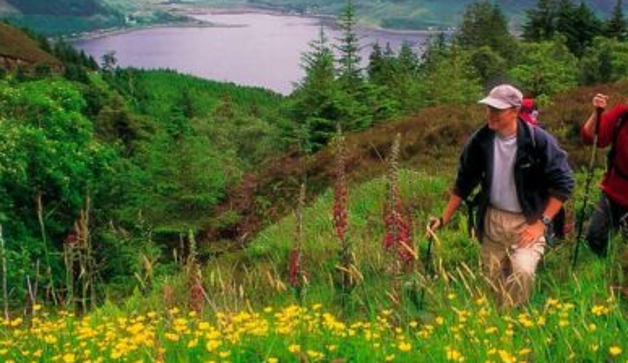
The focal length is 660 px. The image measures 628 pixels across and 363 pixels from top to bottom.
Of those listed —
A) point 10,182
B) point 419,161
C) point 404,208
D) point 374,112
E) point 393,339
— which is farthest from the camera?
point 374,112

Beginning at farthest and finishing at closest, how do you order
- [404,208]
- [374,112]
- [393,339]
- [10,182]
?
[374,112] > [10,182] > [404,208] > [393,339]

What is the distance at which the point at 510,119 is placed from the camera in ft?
17.8

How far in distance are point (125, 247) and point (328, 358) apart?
69.3ft

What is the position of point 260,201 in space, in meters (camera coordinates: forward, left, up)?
(21.06, 1.64, -0.61)

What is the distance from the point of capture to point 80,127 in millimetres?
34609

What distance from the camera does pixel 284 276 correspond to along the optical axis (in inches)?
352

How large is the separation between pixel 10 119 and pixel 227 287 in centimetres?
2826

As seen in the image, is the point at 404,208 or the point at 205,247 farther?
the point at 205,247

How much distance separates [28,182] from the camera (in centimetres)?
3148

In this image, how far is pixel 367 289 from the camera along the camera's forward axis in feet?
18.0

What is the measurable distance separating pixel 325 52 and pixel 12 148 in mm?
20743

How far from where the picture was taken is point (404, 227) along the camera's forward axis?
5.37 m

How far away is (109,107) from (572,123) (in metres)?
53.4

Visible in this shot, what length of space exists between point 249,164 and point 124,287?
32122mm

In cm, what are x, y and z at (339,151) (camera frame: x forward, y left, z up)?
(431, -18, 20)

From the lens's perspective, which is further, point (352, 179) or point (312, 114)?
point (312, 114)

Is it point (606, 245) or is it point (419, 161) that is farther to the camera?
point (419, 161)

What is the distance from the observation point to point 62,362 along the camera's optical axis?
3751 mm

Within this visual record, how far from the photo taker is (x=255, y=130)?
49046 mm

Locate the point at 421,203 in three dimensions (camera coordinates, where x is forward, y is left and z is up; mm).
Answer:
(10816, -1789, -360)

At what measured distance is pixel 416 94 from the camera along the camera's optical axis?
46982 millimetres

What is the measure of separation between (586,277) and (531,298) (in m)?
0.49
